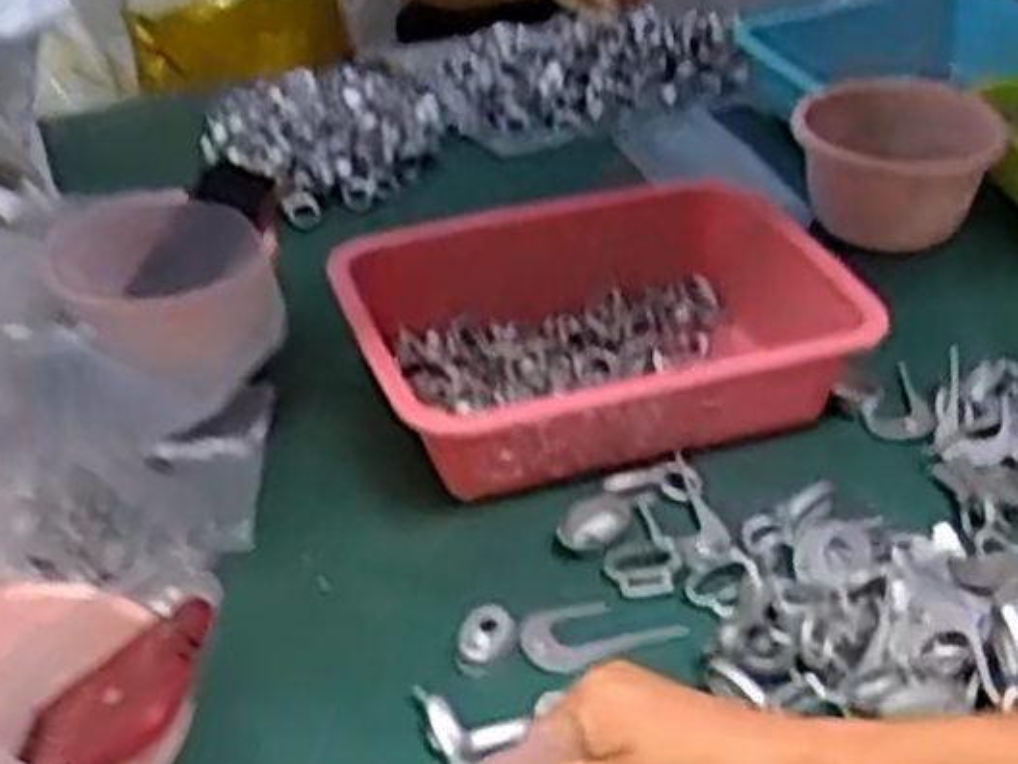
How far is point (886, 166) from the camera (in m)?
1.018
